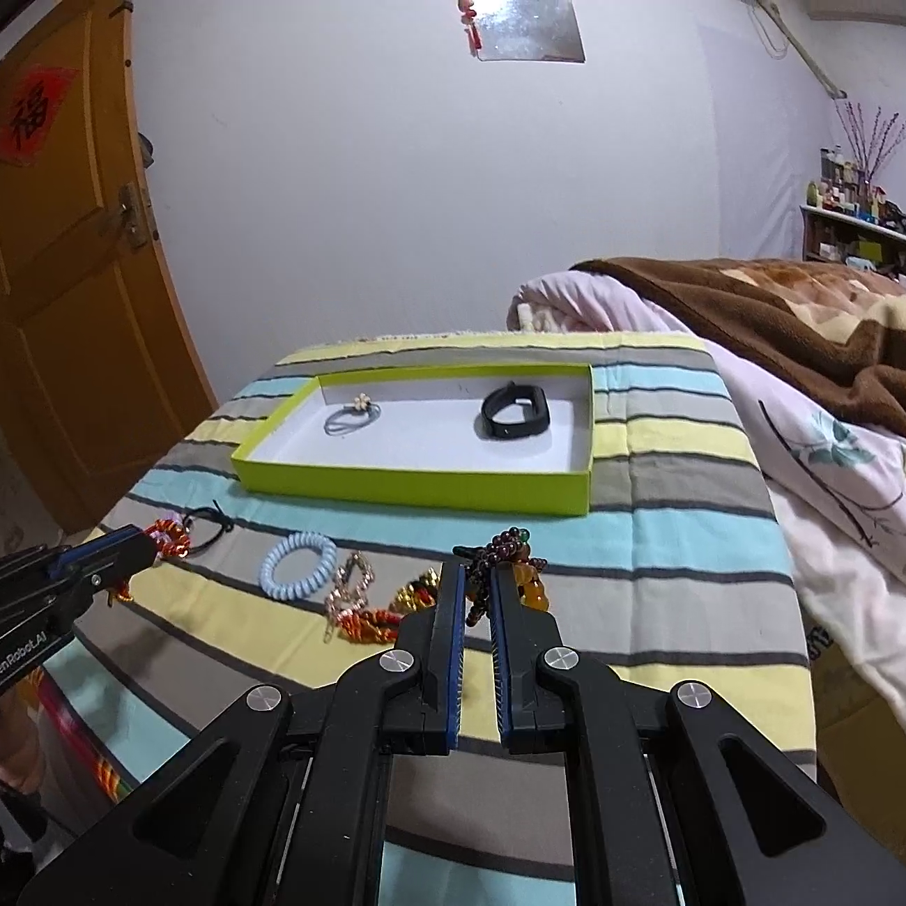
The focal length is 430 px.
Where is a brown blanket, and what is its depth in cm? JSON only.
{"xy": [794, 325], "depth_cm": 48.8}
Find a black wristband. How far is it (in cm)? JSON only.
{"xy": [508, 394], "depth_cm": 36.7}
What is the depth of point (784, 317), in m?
0.505
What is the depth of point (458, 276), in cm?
134.1
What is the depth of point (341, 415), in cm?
40.8
